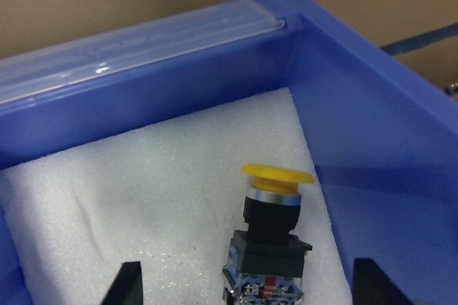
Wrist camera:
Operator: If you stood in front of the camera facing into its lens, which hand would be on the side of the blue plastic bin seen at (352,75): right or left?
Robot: left
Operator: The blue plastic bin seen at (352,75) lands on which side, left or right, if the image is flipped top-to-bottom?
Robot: right
